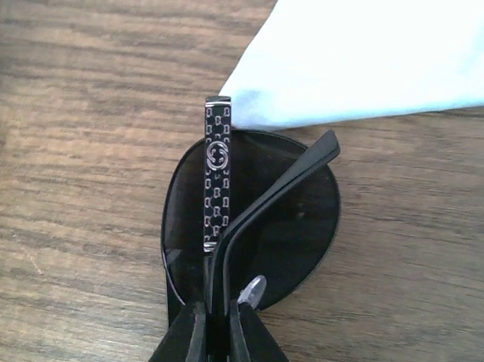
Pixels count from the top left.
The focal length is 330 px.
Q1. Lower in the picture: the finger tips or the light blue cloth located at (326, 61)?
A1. The finger tips are lower in the picture.

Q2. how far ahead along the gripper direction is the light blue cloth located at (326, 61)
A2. Looks like 2.4 inches.

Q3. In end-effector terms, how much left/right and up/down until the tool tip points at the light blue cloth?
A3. Go 1.6 inches right and 2.7 inches up.

